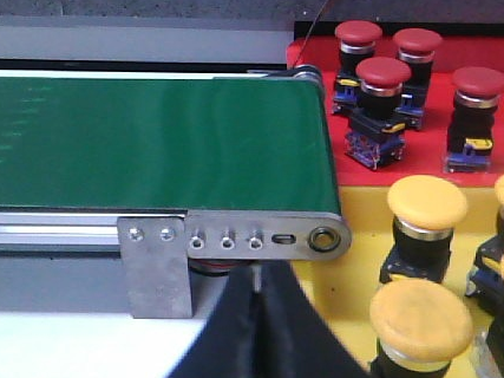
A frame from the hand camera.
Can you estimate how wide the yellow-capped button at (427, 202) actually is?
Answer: 3.7 cm
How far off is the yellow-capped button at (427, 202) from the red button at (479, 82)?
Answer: 15.1 cm
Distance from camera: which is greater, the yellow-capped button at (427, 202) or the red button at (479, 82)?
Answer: the red button
